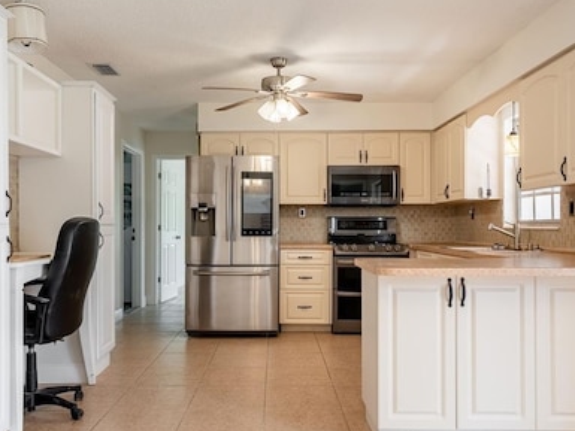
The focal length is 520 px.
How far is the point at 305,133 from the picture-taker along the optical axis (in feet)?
18.1

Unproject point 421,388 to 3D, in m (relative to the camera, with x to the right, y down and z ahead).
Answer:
(0.63, 0.81, 2.42)

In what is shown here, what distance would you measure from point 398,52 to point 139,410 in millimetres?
3018

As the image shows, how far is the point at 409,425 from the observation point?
95.0 inches

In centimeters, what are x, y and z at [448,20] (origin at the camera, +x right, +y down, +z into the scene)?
(100, -122, 330)

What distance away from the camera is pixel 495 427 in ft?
7.94

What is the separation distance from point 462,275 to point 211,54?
2.54 meters

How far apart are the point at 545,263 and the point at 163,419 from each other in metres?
2.13

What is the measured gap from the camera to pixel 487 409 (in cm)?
242

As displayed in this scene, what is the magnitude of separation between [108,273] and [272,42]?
6.59 ft

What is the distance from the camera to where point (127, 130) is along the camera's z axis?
20.3ft

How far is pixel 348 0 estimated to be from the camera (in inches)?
119

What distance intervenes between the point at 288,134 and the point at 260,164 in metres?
0.60

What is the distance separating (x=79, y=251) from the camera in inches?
107

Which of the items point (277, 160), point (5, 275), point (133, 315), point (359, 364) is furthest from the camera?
point (133, 315)

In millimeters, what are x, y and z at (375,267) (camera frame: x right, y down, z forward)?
(405, 243, 2404)

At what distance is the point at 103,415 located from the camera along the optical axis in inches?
111

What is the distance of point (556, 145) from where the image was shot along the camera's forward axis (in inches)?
121

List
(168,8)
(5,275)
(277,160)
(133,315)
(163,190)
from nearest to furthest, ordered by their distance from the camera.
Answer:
(5,275) < (168,8) < (277,160) < (133,315) < (163,190)

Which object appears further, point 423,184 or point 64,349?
point 423,184

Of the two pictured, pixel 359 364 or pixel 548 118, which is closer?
pixel 548 118

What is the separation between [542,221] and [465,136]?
3.51ft

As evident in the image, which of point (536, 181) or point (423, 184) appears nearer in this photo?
point (536, 181)
